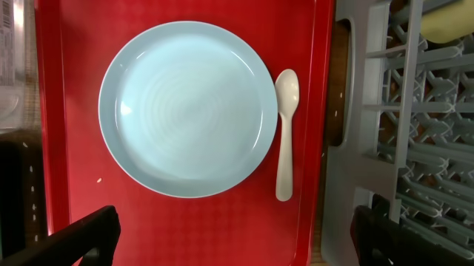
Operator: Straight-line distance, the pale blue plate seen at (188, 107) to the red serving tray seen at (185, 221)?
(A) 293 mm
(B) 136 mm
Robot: B
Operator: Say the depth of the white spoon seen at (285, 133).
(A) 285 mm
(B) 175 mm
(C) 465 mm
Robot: A
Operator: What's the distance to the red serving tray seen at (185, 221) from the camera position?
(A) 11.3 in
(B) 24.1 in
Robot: A
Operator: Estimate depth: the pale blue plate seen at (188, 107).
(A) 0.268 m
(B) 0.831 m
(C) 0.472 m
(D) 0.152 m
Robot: A
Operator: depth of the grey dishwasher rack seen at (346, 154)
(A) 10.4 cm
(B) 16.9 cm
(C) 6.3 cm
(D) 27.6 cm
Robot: D
